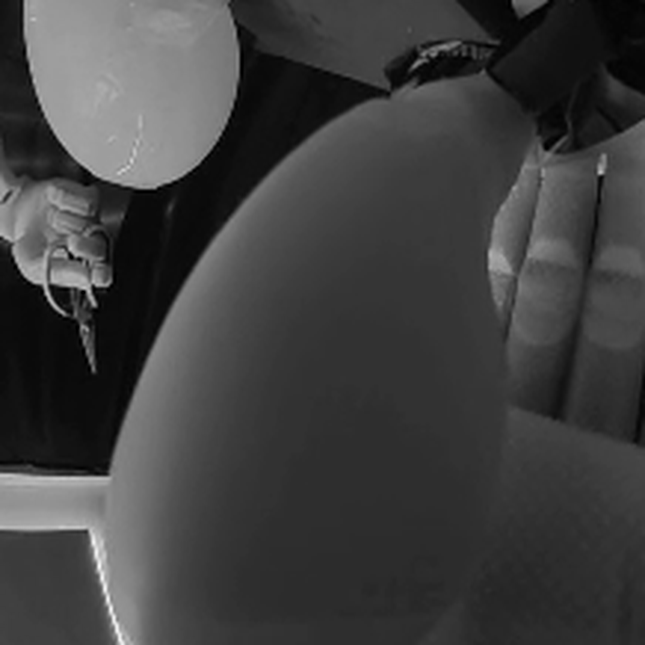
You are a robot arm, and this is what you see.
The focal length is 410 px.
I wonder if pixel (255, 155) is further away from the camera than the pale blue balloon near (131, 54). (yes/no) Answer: yes
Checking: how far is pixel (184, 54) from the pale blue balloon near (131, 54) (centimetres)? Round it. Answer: 4
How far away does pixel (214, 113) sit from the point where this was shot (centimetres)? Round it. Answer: 32
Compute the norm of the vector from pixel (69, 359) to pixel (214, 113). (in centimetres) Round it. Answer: 151
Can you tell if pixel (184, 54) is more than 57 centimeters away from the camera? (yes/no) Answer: no
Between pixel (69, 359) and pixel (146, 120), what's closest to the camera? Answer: pixel (146, 120)
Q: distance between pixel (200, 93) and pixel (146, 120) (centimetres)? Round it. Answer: 5
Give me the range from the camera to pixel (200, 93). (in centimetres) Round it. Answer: 29
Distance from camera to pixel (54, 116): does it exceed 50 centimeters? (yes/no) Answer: no
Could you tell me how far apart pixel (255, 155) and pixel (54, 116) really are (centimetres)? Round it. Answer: 91
